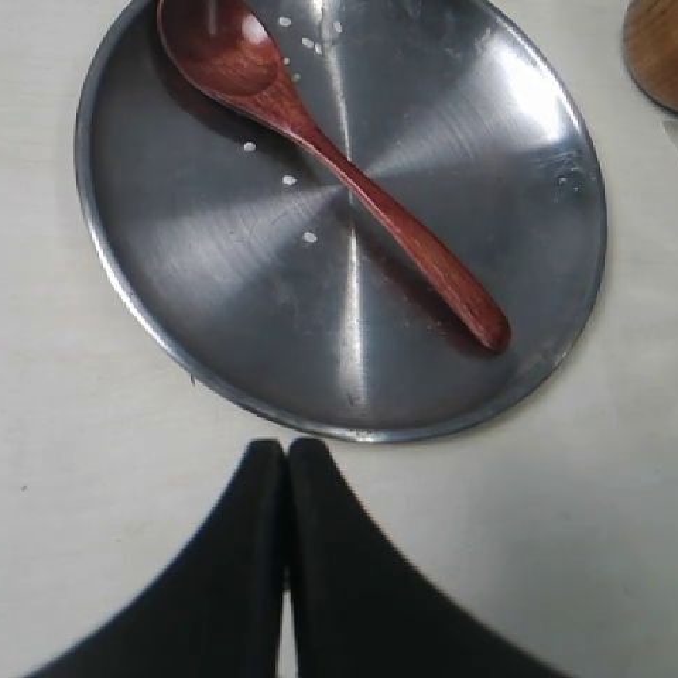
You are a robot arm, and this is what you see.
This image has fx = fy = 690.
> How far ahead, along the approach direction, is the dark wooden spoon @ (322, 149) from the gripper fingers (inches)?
6.1
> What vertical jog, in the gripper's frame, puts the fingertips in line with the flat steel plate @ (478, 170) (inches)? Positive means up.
1.0
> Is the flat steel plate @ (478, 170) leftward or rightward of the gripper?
right
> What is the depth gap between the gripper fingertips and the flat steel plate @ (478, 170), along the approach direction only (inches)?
7.0
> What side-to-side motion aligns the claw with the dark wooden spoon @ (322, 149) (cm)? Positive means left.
-1.5
